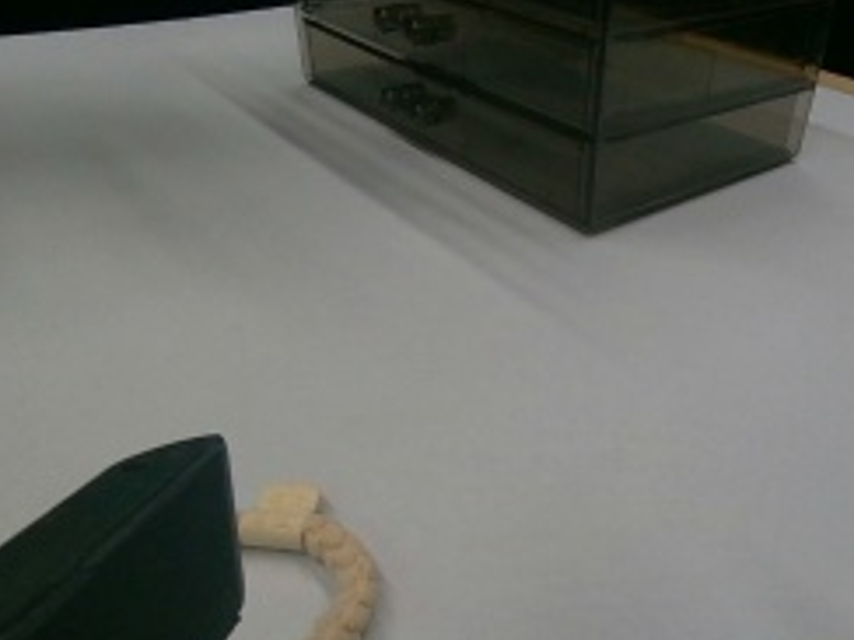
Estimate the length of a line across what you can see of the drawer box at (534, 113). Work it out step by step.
Physical size: about 20.8 cm
Endpoints: (365, 113), (806, 113)
Size in the image = 806 - 365 = 441 px
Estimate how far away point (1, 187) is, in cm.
31.1
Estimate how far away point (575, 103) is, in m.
0.27
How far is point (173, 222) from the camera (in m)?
0.29
